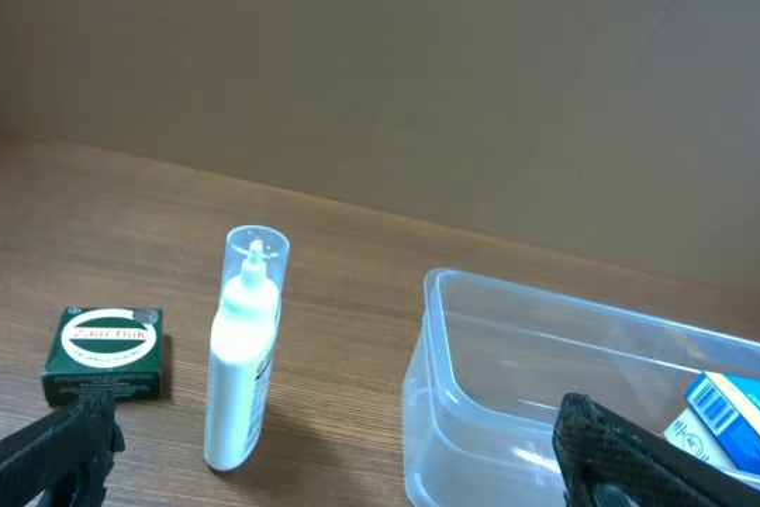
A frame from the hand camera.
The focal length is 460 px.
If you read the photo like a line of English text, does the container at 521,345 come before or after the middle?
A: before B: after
B
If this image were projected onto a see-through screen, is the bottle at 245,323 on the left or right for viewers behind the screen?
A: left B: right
B
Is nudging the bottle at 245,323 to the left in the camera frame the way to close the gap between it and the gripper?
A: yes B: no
B
